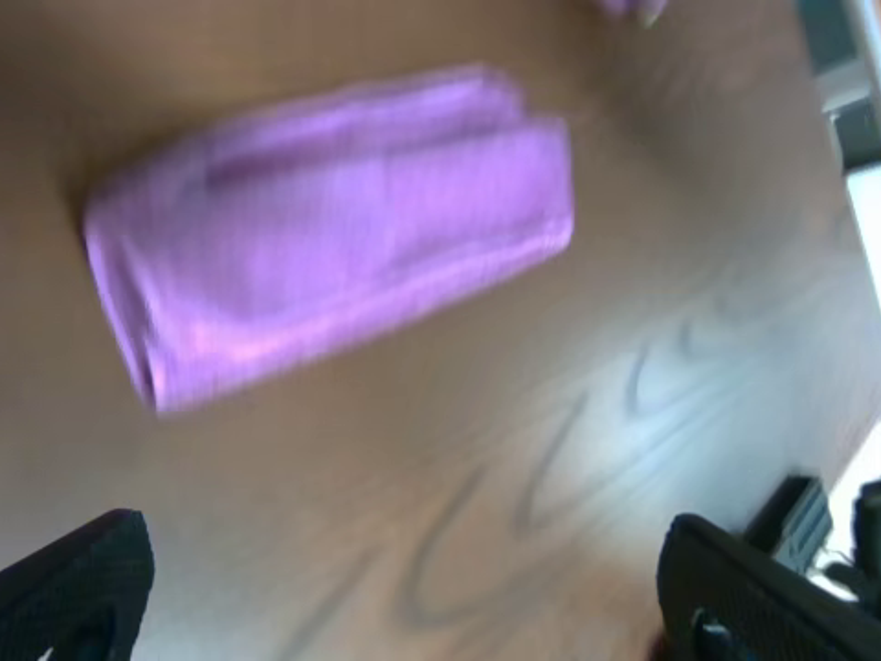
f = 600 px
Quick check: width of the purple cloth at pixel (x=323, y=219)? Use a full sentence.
The purple cloth at pixel (x=323, y=219) has a width of 13.1 centimeters.
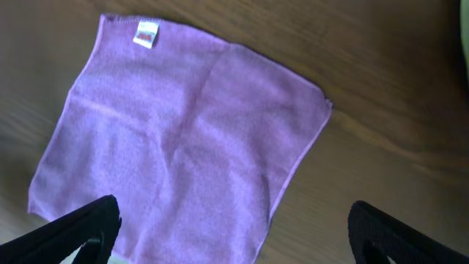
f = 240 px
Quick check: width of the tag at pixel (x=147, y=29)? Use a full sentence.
The tag at pixel (x=147, y=29) has a width of 2.2 centimeters.
